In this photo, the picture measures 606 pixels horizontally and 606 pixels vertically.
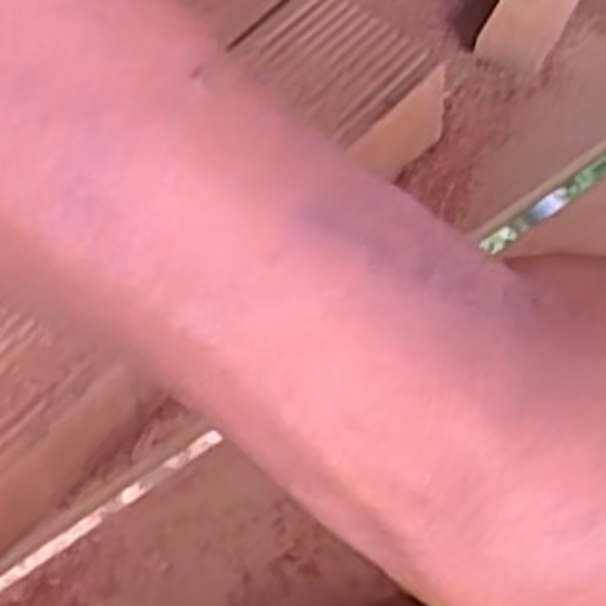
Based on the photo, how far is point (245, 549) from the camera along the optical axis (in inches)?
15.68

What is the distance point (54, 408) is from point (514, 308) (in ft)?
0.668

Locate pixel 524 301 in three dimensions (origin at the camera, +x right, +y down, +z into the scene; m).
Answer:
(0.038, 0.000, 0.209)

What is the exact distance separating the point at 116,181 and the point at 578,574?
99 millimetres

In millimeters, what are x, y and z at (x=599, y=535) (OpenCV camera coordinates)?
(48, 38, 199)

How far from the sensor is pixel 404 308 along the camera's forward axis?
19.2cm

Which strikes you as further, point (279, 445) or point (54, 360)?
point (54, 360)

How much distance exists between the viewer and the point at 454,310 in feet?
0.649

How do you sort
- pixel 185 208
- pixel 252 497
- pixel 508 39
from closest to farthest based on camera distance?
pixel 185 208 < pixel 252 497 < pixel 508 39

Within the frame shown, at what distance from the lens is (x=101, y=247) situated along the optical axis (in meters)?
0.168

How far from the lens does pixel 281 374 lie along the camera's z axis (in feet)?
0.594

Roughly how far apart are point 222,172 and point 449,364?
49mm

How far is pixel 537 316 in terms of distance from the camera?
0.681 ft

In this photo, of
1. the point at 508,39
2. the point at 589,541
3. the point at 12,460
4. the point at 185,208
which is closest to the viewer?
the point at 185,208

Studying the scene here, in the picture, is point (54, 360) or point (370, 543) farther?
point (54, 360)

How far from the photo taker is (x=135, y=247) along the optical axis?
170 mm

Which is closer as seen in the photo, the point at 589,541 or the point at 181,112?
the point at 181,112

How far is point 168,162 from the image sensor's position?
0.172 meters

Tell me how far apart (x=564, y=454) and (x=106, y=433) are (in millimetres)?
228

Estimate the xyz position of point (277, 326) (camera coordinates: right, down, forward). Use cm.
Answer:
(-0.4, 0.3, 17.9)

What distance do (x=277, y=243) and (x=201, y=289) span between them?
0.013m

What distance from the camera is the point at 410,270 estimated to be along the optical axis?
0.195m

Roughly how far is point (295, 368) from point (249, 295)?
1.4cm
